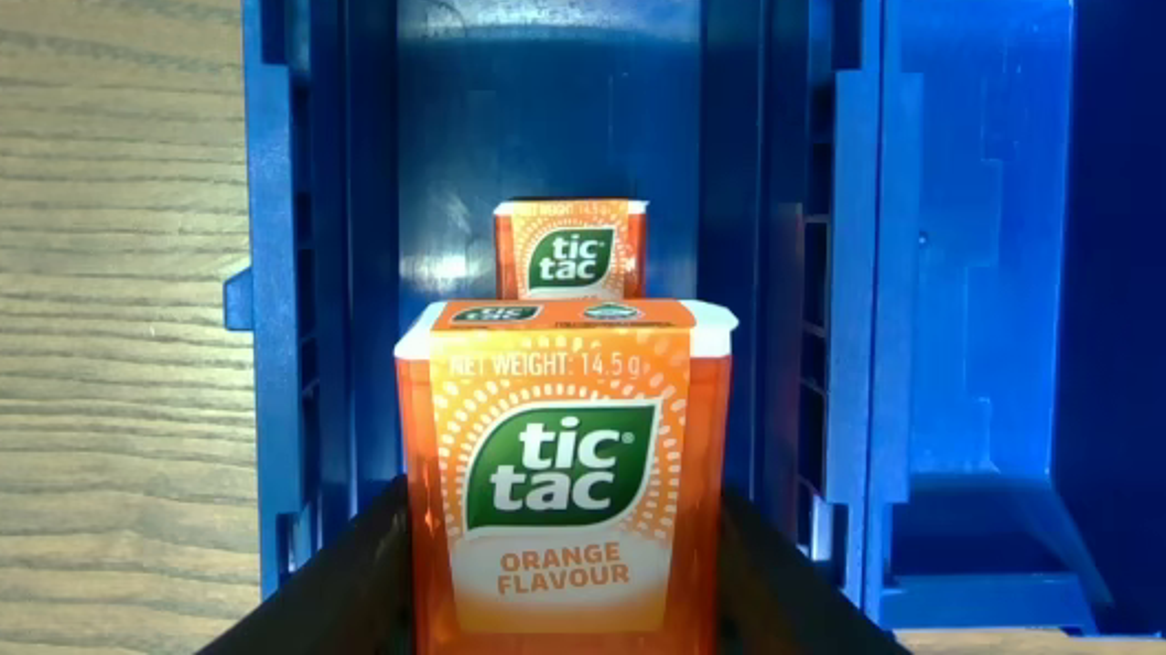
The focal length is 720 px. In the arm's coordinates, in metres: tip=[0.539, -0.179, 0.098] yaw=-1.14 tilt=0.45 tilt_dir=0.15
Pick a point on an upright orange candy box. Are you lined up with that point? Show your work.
Upright orange candy box: at (567, 490)
Spot straight below the gripper: (553, 524)
Error right in the image: about 0.001 m
Error up in the image: about 0.011 m
Image right, in the arm's axes = (cos(yaw), sin(yaw)) = (cos(-1.14), sin(-1.14)) = (0.418, -0.909)
Image up, in the arm's axes = (-sin(yaw), cos(yaw)) = (0.909, 0.418)
Move = error right * image right + error up * image up = 0.001 * (0.418, -0.909) + 0.011 * (0.909, 0.418) = (0.010, 0.004) m
Goal = tip + move = (0.539, -0.179) + (0.010, 0.004) = (0.549, -0.175) m
Length of the move = sqrt(0.010^2 + 0.004^2) = 0.011 m
Lined up (within 0.02 m)? 0.011 < 0.02, so yes
